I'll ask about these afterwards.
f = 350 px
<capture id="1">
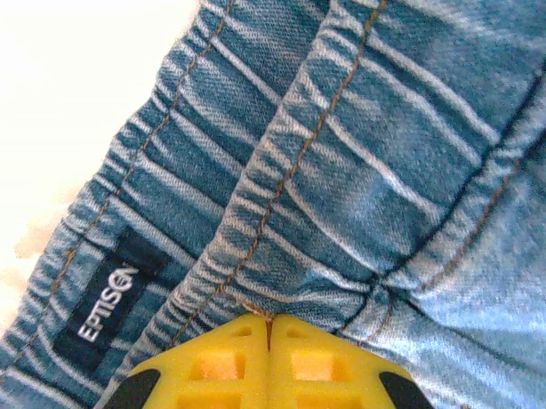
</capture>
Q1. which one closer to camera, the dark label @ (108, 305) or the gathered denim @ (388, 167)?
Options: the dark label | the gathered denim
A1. the gathered denim

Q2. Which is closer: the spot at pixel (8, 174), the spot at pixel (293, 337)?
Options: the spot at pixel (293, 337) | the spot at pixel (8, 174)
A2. the spot at pixel (293, 337)

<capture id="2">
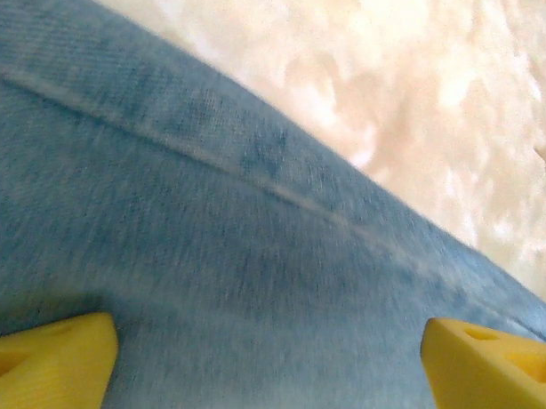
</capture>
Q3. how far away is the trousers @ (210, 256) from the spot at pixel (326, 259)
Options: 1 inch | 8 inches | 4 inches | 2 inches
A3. 2 inches

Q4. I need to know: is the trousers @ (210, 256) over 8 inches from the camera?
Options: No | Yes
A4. No

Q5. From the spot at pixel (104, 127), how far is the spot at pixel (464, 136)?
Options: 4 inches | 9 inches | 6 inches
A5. 6 inches

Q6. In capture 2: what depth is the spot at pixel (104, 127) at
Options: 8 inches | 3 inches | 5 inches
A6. 3 inches

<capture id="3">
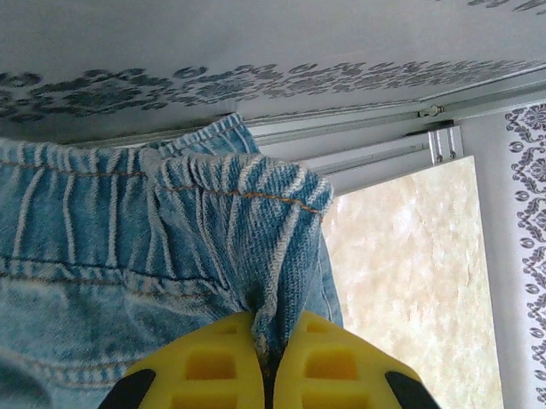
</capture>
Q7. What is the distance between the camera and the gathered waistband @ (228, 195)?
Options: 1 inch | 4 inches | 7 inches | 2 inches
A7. 4 inches

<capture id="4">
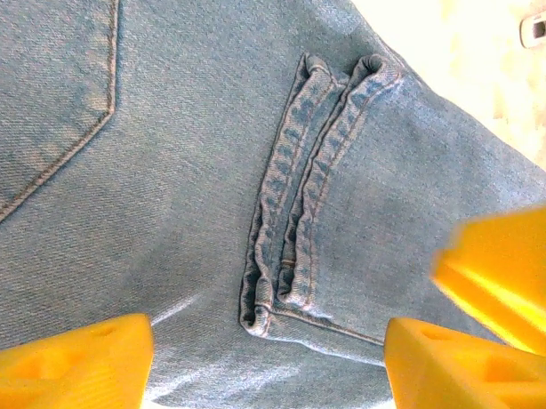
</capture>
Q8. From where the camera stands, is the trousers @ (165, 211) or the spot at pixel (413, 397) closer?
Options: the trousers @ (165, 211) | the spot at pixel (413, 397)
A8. the spot at pixel (413, 397)

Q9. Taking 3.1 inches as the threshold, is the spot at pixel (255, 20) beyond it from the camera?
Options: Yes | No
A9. Yes

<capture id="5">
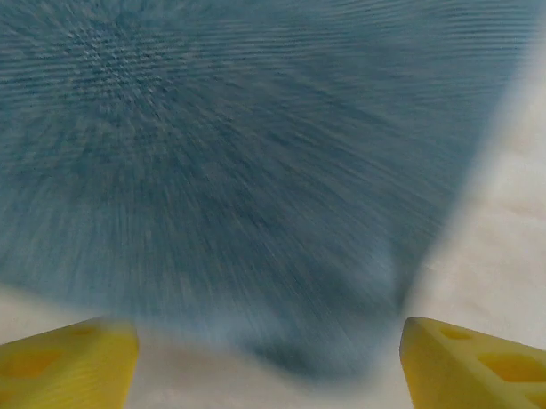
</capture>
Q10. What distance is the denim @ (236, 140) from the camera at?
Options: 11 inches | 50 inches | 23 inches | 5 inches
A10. 5 inches

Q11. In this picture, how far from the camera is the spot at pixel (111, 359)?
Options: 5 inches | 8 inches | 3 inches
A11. 3 inches

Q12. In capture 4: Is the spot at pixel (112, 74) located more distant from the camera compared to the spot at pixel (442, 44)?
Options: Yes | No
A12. No

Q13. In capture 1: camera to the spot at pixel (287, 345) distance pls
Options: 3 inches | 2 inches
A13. 3 inches

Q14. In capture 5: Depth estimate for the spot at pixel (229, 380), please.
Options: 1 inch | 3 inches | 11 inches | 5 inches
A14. 5 inches

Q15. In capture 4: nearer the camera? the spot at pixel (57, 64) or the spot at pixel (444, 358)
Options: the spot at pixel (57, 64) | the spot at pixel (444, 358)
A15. the spot at pixel (444, 358)

